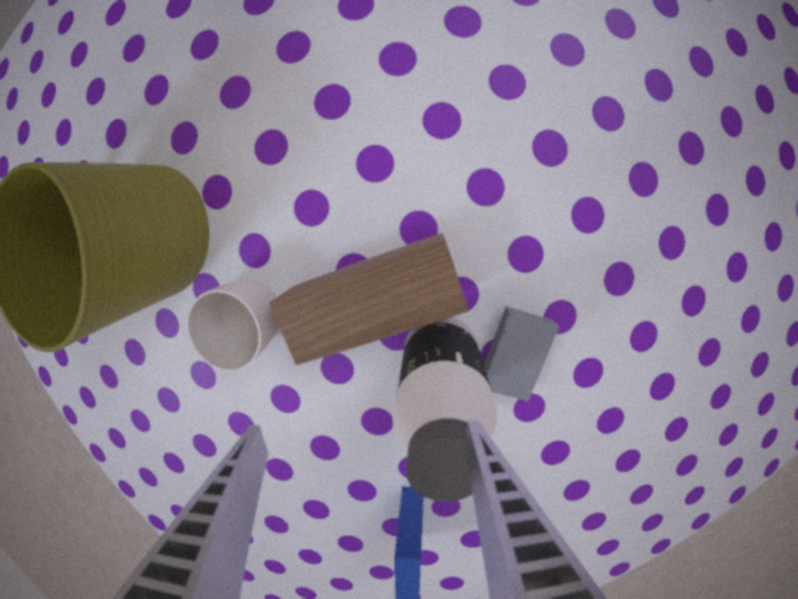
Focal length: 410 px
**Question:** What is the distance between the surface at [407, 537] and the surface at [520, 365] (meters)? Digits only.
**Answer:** 0.129

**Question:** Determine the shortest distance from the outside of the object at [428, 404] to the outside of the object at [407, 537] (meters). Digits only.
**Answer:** 0.086

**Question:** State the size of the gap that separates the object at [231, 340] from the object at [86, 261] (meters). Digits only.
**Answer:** 0.021

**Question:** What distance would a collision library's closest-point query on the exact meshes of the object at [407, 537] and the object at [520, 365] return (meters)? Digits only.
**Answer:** 0.095

